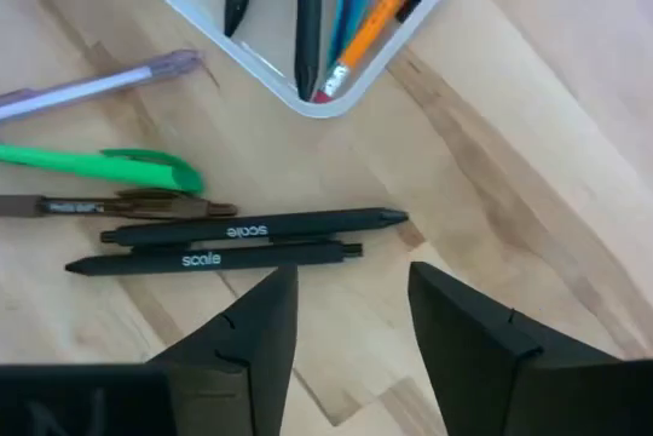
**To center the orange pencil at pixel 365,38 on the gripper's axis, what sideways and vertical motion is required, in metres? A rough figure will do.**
Aligning the claw with the orange pencil at pixel 365,38 in gripper coordinates takes 0.01 m to the right and 0.07 m up.

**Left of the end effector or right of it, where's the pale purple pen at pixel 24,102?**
Pretty sure it's left.

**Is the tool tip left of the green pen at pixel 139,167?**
Nope.

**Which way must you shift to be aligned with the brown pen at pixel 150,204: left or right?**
Hmm, left.

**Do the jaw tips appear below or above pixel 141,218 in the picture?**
In the picture, the jaw tips are below pixel 141,218.

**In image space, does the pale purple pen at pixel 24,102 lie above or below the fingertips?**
The pale purple pen at pixel 24,102 appears above the fingertips in the shot.

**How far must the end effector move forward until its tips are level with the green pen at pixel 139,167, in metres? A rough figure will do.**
Approx. 0.08 m.

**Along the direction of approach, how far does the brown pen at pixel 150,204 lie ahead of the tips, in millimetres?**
Around 81 mm to go.

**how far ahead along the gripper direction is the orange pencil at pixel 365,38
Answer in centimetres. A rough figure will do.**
It's 9 cm.

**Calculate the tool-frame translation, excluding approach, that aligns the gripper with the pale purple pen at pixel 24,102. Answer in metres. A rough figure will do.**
Move the gripper 0.16 m to the left and 0.04 m up.

